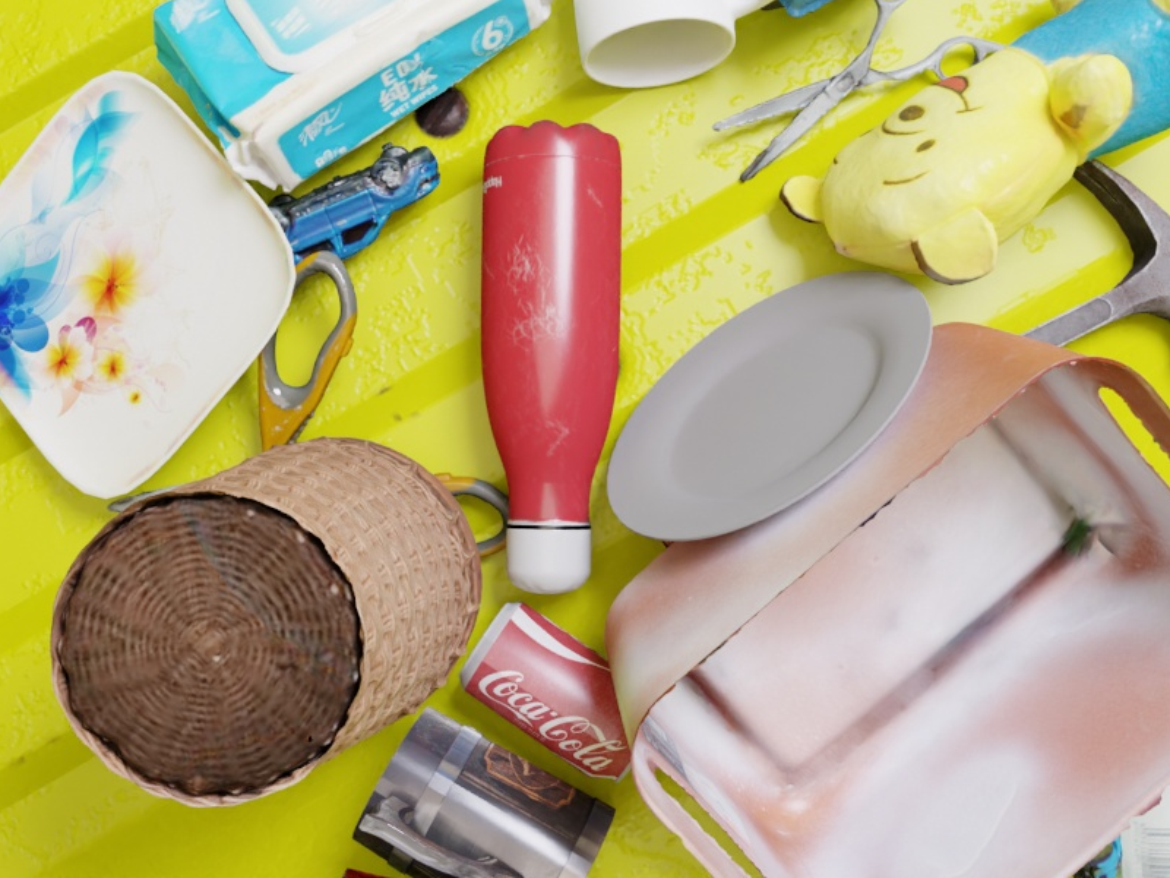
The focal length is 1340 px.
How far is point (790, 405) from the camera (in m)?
0.64
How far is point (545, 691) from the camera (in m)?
0.66
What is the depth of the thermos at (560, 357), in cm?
69.4
